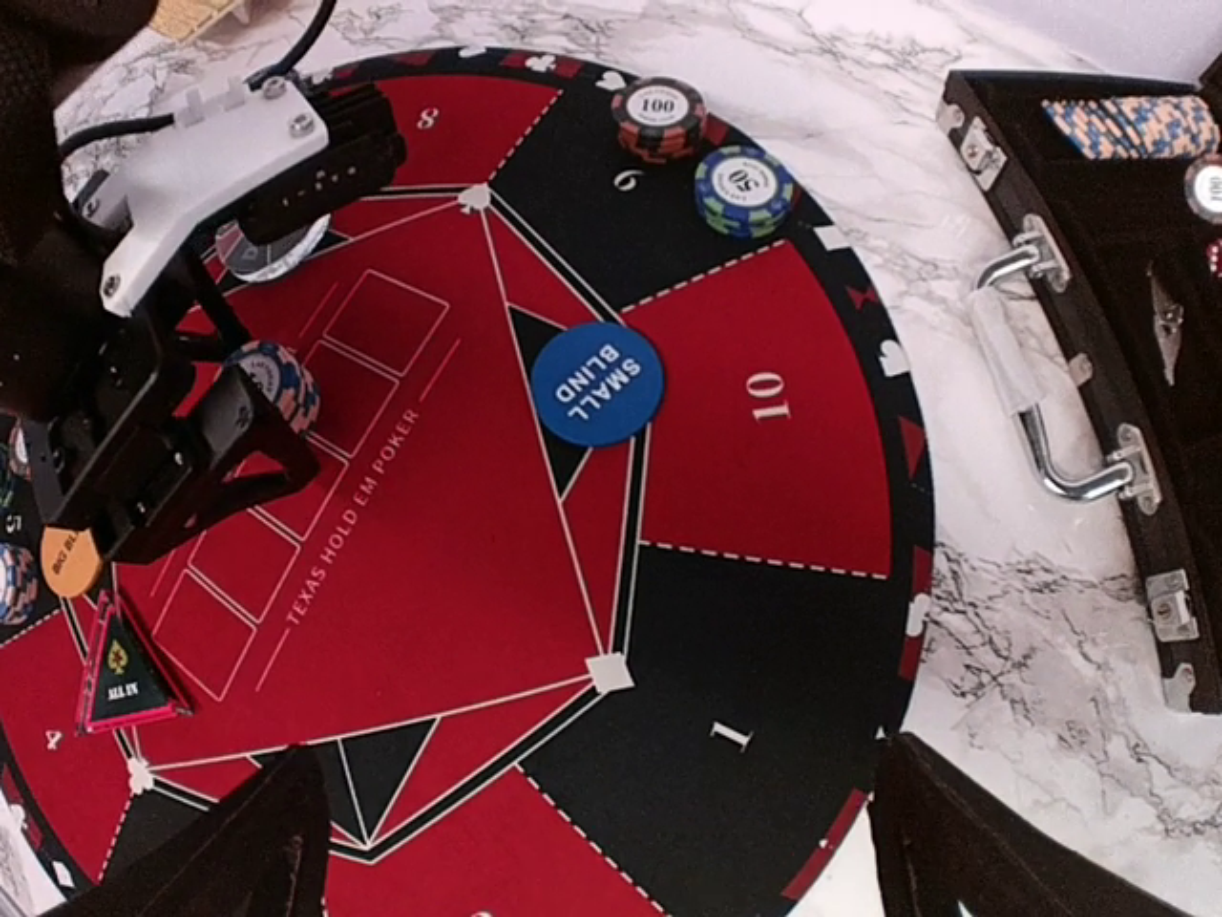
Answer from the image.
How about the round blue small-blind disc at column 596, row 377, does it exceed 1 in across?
yep
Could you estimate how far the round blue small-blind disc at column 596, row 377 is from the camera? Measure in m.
It's roughly 0.238 m from the lens.
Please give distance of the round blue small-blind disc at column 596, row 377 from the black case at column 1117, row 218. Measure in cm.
Somewhere around 25.6 cm.
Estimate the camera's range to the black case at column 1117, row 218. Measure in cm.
Depth: 22.6 cm.
